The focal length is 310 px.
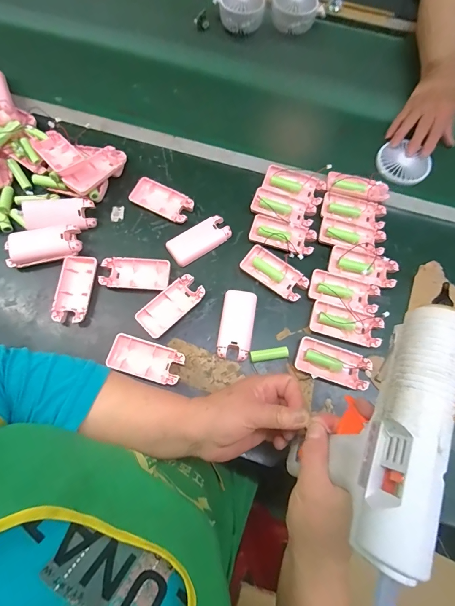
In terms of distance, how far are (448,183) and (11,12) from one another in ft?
3.075

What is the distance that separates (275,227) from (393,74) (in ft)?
1.373

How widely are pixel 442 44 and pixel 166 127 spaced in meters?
0.501

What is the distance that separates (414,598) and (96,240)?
0.774 metres

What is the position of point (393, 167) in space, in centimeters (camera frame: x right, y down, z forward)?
(27.9, -22.9, 52.5)

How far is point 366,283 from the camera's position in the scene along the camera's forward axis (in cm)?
44.1

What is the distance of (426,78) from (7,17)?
0.839 metres

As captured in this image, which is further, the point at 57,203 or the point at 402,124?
the point at 402,124

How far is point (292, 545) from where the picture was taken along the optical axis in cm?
25.9

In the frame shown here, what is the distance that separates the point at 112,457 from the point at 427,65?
76.0 centimetres

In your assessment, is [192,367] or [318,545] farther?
[192,367]

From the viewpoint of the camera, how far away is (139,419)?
0.298 meters

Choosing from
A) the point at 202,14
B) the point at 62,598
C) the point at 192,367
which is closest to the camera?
the point at 62,598

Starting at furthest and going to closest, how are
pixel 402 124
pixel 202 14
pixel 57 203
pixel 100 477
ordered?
pixel 202 14 > pixel 402 124 > pixel 57 203 > pixel 100 477

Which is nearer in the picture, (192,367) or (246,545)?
(192,367)

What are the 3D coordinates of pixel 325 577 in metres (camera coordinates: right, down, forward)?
(0.078, 0.219, 0.248)

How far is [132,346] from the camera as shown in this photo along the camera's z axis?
0.412 metres

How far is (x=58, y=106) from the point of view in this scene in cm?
55.0

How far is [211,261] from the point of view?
1.512 feet

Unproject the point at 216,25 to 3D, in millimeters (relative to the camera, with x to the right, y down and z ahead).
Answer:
(-22, -557, 625)

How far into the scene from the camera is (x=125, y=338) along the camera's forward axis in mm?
412

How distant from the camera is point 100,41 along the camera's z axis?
637mm

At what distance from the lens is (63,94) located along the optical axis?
1.920 feet
